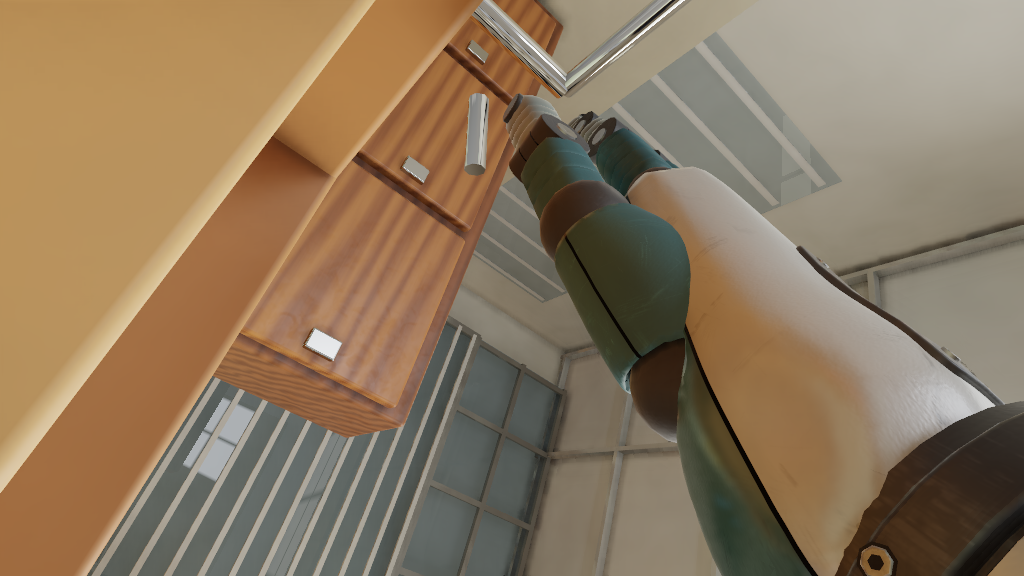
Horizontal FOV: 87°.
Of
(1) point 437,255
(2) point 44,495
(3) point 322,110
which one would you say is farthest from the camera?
(1) point 437,255

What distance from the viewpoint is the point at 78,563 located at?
139 mm

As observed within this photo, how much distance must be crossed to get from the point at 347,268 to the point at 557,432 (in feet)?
8.971

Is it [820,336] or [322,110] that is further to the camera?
[322,110]

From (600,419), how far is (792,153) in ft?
6.107

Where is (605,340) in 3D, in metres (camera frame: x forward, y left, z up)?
(0.106, -0.018, -0.010)

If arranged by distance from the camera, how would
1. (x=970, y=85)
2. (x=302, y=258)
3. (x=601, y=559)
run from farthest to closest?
(x=601, y=559) > (x=970, y=85) > (x=302, y=258)

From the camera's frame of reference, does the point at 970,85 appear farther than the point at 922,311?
No

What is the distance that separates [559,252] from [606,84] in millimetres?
1976

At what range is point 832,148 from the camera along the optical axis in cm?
199.5

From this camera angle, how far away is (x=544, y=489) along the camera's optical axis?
3.335m

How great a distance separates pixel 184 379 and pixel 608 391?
130.96 inches

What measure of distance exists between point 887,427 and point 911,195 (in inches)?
98.65

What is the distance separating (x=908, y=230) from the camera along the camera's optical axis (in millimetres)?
2201

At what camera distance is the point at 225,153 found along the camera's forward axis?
0.206ft

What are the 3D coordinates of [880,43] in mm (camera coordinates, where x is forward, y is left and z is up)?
(1660, -1122, 744)

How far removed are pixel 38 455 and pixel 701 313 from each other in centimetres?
16.6

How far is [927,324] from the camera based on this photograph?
211.3 centimetres

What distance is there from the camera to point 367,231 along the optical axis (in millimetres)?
1103

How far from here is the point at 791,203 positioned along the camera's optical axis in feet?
7.394

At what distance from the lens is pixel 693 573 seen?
2310mm

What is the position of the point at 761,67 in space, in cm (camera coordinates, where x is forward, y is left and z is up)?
(182.2, -83.4, 73.7)

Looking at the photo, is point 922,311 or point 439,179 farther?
point 922,311
